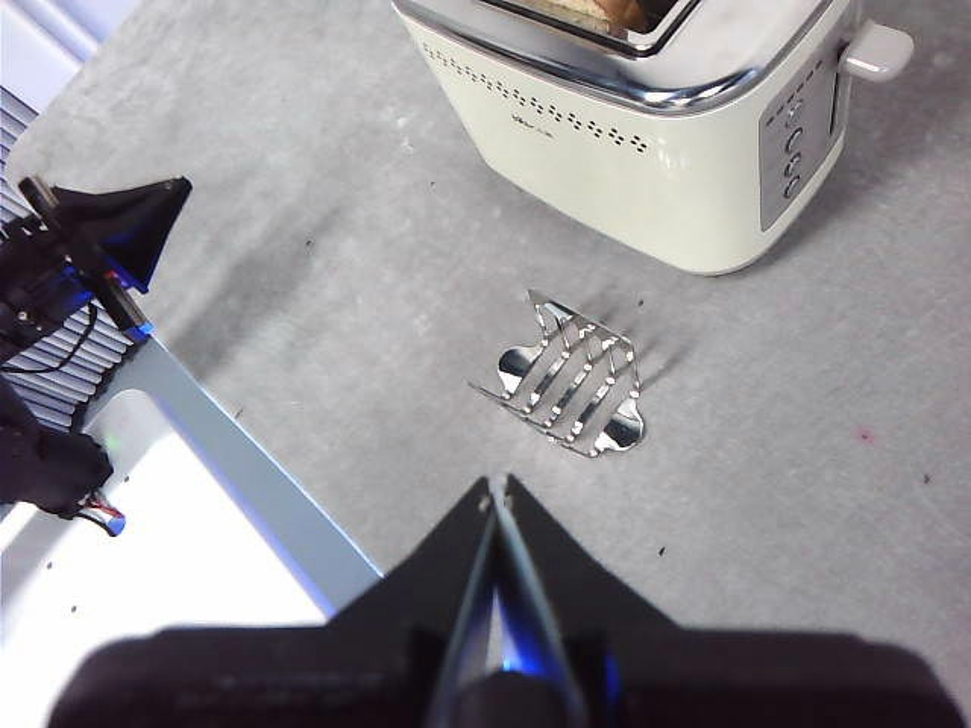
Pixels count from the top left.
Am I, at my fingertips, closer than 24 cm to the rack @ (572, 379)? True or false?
false

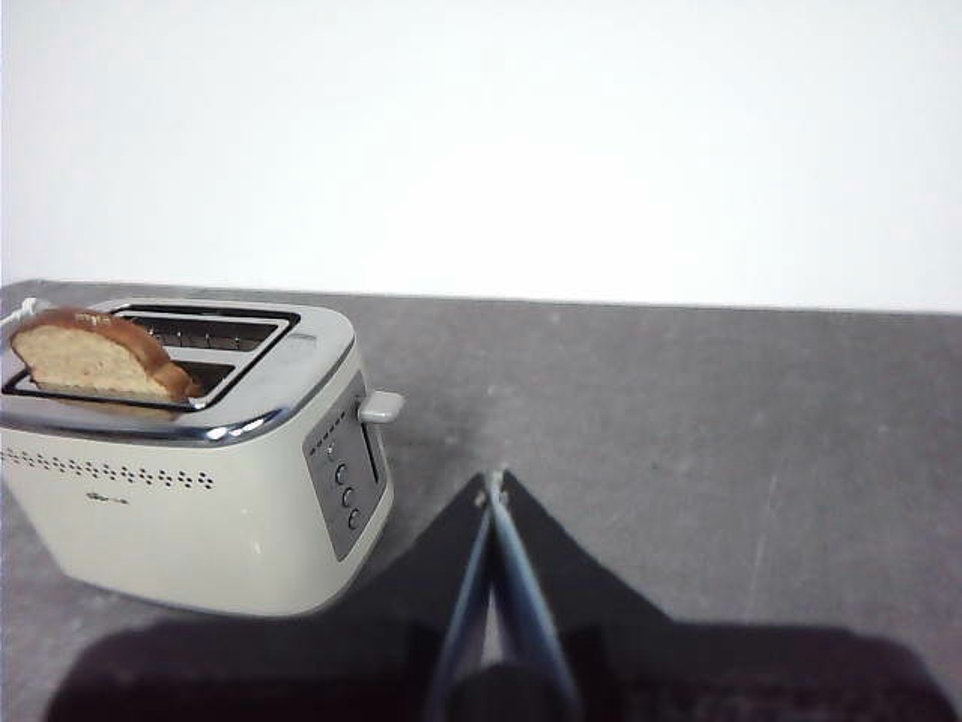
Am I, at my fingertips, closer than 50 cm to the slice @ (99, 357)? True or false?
true

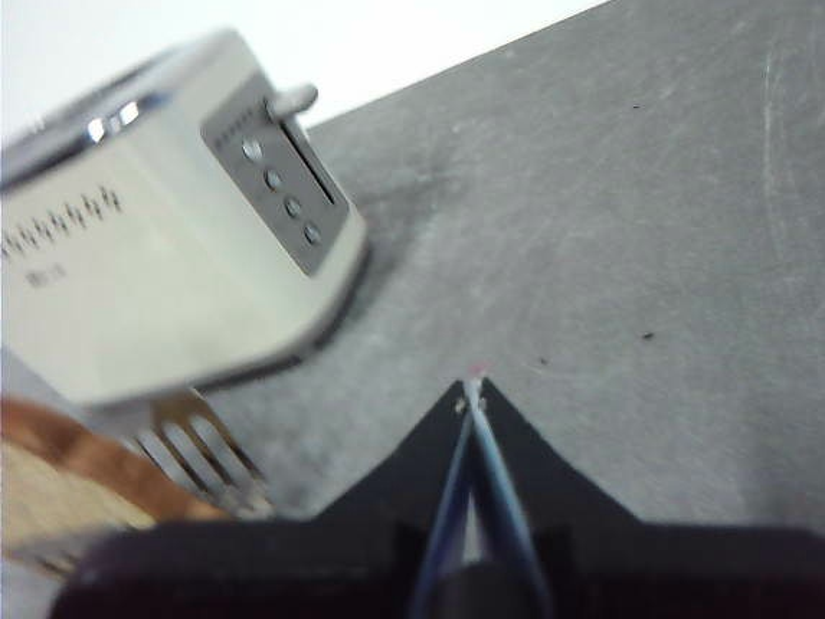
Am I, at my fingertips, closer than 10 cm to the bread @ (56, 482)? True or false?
false

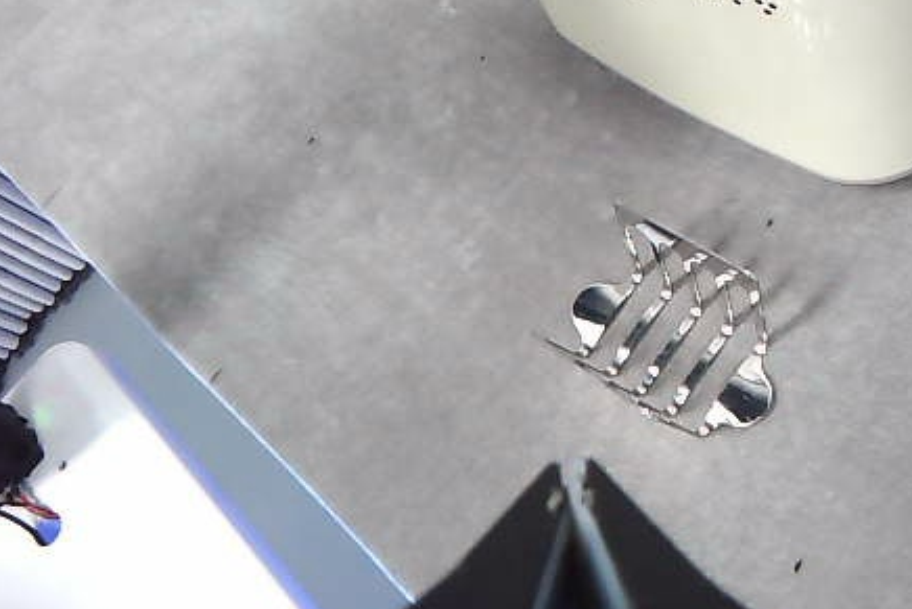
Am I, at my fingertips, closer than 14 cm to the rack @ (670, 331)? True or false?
false

